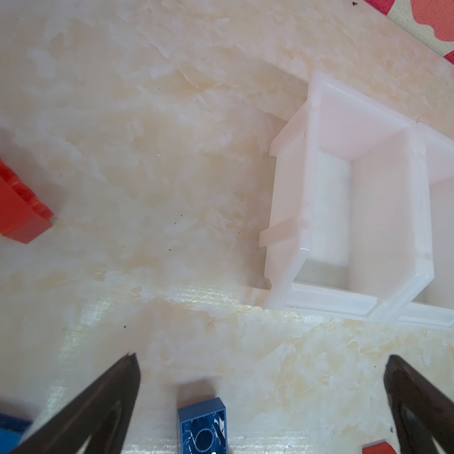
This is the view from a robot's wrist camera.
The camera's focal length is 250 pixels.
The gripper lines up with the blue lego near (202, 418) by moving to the left.
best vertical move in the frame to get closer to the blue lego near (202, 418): down
